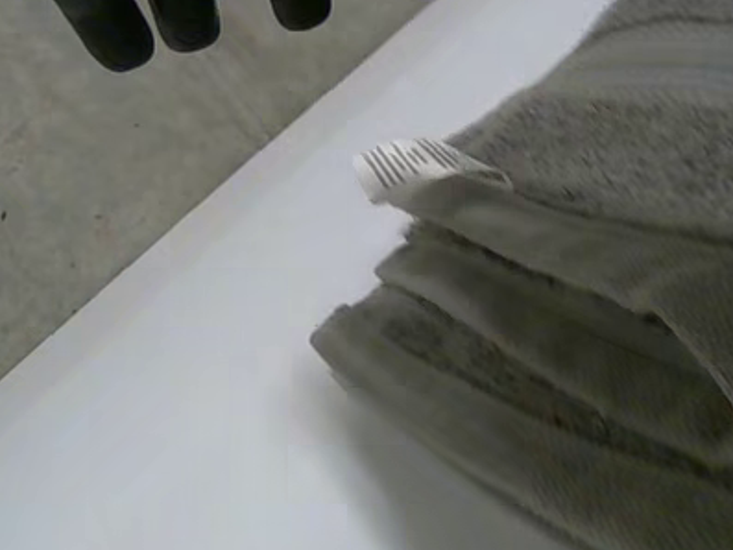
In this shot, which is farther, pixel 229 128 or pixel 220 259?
pixel 229 128

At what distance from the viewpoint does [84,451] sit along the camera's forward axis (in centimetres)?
36.7

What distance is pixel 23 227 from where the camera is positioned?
61.9 centimetres

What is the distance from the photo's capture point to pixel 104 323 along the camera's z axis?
0.54 metres

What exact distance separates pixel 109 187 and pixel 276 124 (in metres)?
0.16

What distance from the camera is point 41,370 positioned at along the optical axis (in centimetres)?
55.4

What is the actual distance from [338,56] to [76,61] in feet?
0.76

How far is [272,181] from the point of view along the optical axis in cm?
55.1

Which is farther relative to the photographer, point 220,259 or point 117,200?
point 117,200

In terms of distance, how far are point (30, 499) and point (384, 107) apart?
1.029 ft

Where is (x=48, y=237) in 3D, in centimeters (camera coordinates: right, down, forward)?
(-26.9, -3.3, 62.7)

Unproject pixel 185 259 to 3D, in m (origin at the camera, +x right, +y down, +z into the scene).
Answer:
(-0.131, -0.012, 0.535)

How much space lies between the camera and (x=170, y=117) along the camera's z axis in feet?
2.11

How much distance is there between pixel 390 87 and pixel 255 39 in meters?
0.18

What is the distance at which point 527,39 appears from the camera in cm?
40.9

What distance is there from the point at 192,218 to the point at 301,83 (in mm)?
167

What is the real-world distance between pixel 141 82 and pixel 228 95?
75mm

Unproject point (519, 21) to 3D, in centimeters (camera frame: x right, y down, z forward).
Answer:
(9.6, -16.0, 44.4)

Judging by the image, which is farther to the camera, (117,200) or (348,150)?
(117,200)

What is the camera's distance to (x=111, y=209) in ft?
2.10

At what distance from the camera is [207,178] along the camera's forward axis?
2.185 ft
